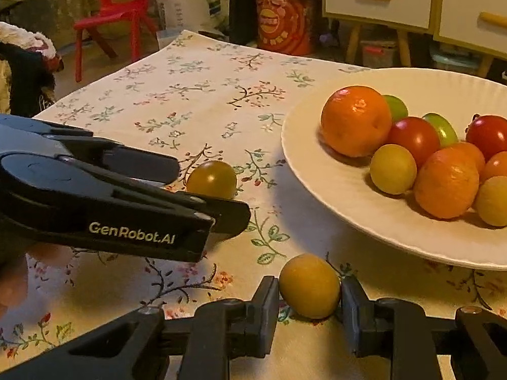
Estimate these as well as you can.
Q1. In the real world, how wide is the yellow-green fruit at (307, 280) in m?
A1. about 0.027 meters

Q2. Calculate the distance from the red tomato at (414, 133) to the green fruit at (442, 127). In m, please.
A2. about 0.037 meters

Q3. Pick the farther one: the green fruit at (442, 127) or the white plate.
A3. the green fruit

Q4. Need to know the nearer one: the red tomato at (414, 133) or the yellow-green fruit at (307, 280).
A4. the yellow-green fruit

